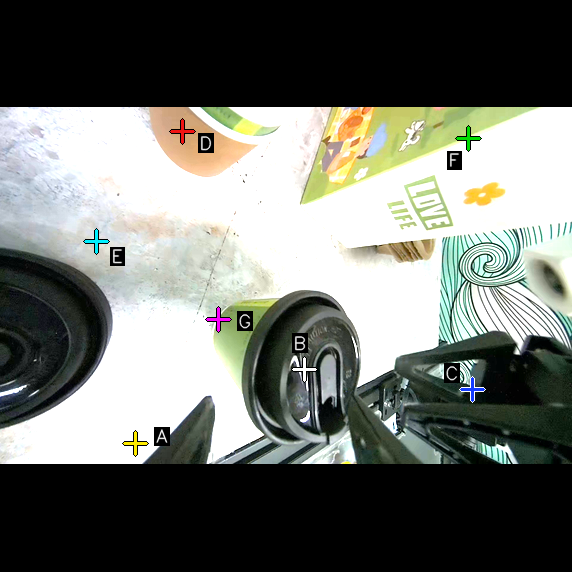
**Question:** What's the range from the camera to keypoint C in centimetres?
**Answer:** About 16.1 centimetres.

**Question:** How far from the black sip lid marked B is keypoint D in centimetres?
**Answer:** Best guess: 15.0 centimetres.

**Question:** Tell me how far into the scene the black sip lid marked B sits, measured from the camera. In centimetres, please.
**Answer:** Close to 10.7 centimetres.

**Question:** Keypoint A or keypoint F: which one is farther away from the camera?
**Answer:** I think keypoint A.

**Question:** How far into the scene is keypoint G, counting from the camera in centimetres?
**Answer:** I'd say 19.9 centimetres.

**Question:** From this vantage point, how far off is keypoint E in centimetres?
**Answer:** About 14.6 centimetres.

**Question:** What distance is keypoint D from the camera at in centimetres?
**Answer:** Maybe 12.2 centimetres.

